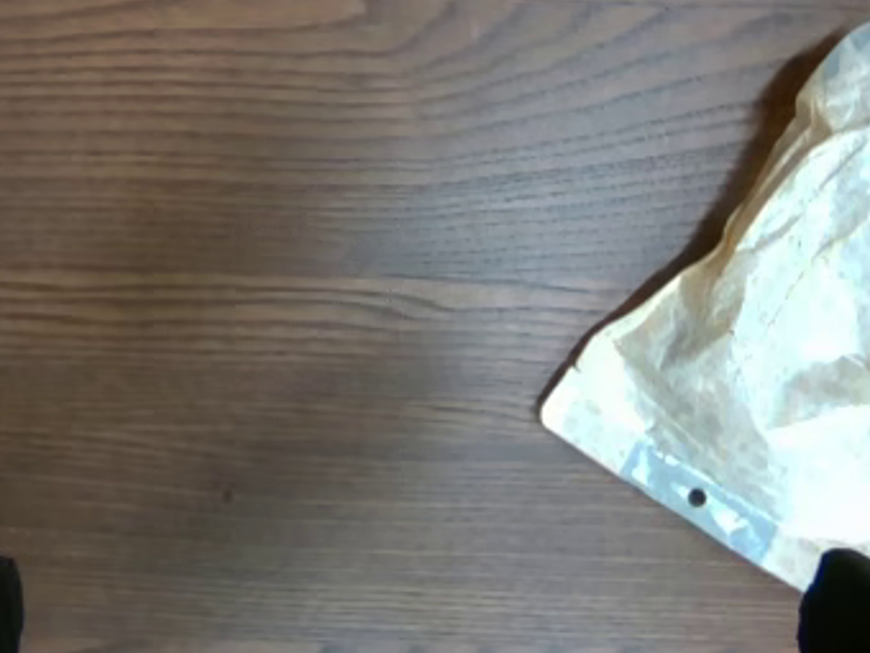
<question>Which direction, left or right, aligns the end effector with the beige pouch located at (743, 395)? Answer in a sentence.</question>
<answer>In the photo, the beige pouch is found to the right of the gripper.</answer>
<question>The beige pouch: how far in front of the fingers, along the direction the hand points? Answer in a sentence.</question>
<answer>In the pointing direction, the distance still to close between the jaws and the beige pouch is 0.209 metres.</answer>
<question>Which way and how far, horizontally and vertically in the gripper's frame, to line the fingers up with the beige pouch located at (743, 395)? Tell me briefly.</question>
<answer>Shift 0.136 metres right and 0.111 metres down.</answer>
